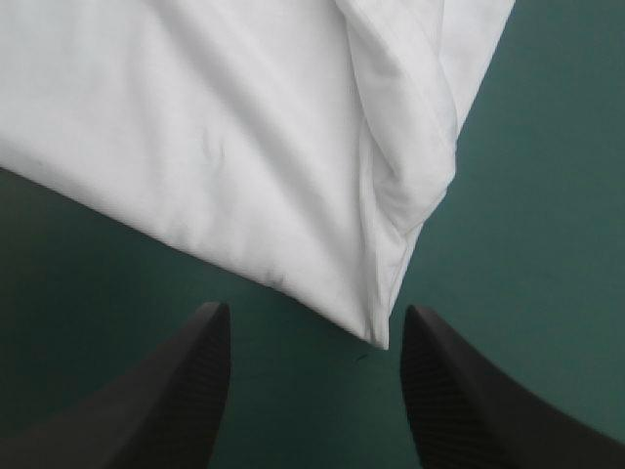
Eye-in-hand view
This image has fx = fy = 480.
Q1. How much distance separates the camera from the spot at pixel (x=432, y=129)? Measure in cm.
A1. About 22.3 cm.

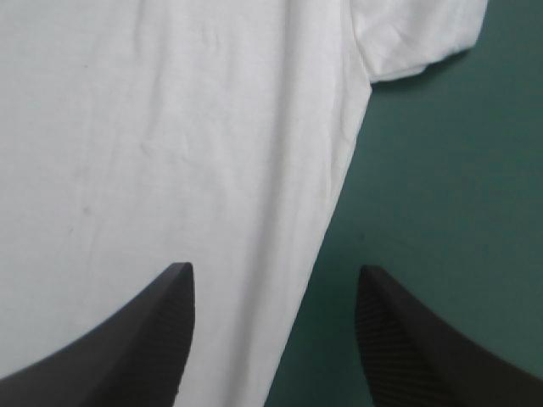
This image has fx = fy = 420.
Q2. How much distance separates the camera from the spot at pixel (x=100, y=222)? Measure in cm.
A2. About 25.4 cm.

